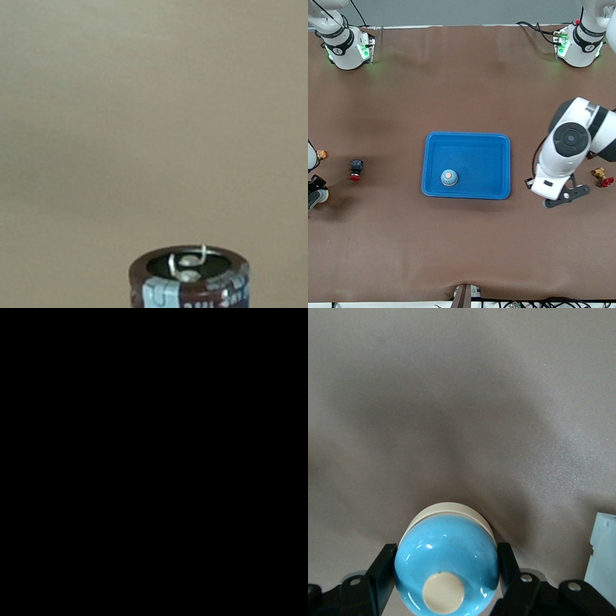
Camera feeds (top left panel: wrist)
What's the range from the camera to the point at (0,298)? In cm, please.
about 37.7 centimeters
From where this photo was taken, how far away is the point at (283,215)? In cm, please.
about 33.1 centimeters
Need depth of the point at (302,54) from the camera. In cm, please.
about 31.9 centimeters
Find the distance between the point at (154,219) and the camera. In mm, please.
about 349 millimeters
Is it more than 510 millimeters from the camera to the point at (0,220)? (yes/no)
no
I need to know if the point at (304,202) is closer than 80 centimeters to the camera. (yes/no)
yes
